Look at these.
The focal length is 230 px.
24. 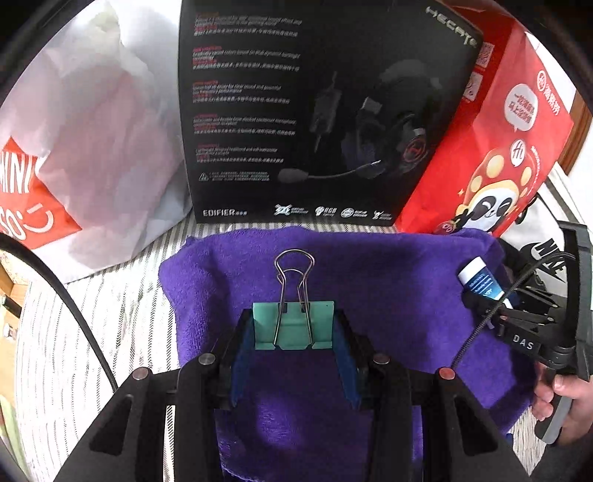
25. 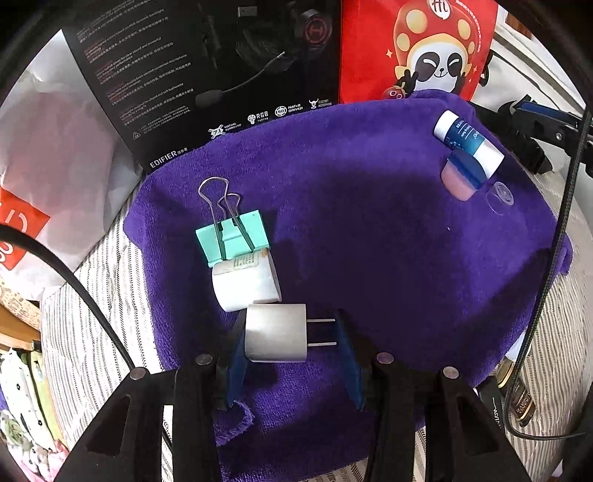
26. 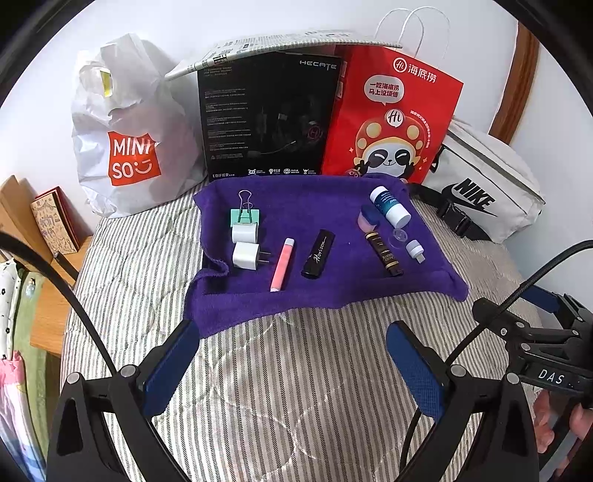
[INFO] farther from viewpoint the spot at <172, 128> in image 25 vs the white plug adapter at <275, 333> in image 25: the spot at <172, 128> in image 25
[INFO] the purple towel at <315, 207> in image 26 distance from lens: 36.0 cm
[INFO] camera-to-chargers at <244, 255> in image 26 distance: 26.5 cm
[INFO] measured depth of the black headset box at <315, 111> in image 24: 12.8 cm
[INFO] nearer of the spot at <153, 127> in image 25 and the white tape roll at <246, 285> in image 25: the white tape roll at <246, 285> in image 25
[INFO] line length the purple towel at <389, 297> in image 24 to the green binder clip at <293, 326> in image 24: 10.5 cm
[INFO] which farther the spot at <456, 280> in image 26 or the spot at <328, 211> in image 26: the spot at <328, 211> in image 26
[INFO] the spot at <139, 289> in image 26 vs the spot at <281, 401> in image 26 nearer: the spot at <281, 401> in image 26
